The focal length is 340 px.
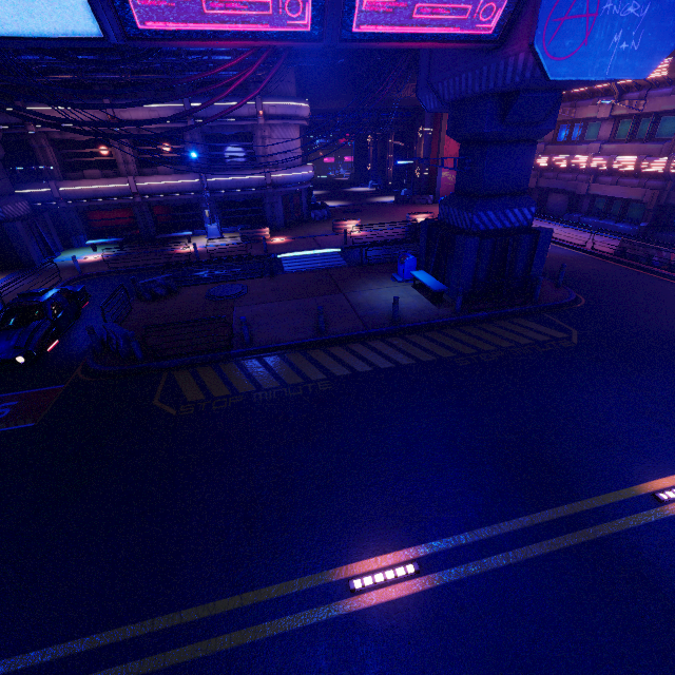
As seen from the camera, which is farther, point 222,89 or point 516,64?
point 222,89

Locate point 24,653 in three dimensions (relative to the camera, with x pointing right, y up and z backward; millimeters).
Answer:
(-4589, -4636, -4953)

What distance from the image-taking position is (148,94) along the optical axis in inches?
910

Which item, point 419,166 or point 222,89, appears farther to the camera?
point 419,166

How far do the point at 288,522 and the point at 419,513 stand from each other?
8.34 feet

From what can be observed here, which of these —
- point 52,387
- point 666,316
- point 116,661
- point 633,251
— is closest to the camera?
point 116,661

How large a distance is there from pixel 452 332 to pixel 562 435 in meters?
5.30

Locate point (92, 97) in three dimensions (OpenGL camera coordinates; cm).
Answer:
(-1647, 1612, -2267)

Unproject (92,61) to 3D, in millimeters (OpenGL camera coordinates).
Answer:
(-6210, 6984, -8547)

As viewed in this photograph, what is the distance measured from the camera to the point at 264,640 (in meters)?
4.96

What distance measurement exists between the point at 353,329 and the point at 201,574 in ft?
28.7

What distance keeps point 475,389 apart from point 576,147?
25159 mm

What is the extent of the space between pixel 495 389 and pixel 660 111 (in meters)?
22.4

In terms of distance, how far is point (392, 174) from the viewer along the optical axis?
1789 inches

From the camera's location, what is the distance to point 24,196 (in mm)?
23531

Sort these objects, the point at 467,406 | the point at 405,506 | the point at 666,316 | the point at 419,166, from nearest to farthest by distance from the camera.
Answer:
1. the point at 405,506
2. the point at 467,406
3. the point at 666,316
4. the point at 419,166

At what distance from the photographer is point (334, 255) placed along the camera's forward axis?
22109 mm

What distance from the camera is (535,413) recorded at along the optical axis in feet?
28.8

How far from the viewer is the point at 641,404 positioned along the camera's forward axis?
351 inches

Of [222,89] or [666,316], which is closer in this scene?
[666,316]

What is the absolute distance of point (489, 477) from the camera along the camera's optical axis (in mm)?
7199

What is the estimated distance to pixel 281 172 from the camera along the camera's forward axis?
87.1 ft

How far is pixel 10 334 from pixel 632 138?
33.7 metres
